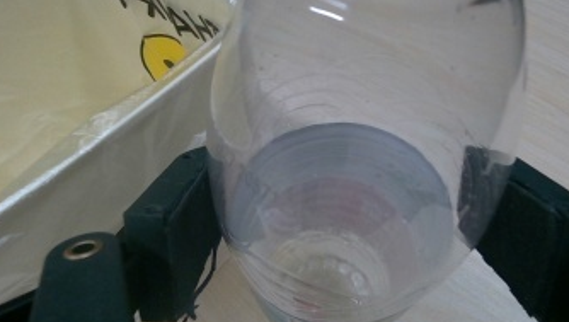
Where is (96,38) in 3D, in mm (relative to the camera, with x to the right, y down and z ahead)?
(-120, -79, 241)

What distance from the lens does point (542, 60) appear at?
293 mm

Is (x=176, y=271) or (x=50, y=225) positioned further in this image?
(x=50, y=225)

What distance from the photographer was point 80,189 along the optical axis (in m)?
0.11

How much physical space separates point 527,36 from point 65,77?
36.8cm

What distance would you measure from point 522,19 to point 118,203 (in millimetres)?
369

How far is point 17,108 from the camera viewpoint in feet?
0.77

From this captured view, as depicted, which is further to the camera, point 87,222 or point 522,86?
point 522,86

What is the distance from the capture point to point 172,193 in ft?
0.25

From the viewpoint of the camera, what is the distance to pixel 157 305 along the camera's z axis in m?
0.07

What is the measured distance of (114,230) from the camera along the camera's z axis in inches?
4.21

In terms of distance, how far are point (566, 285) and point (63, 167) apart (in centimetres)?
11.9

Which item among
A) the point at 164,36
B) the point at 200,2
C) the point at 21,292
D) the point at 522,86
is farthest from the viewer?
the point at 522,86

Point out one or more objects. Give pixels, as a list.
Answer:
- bottle (367,135)

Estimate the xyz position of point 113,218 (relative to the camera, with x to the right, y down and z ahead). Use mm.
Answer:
(-54, 18, 121)

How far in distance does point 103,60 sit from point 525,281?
0.26 metres

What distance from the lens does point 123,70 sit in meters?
0.26

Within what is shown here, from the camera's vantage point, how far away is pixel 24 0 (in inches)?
8.09
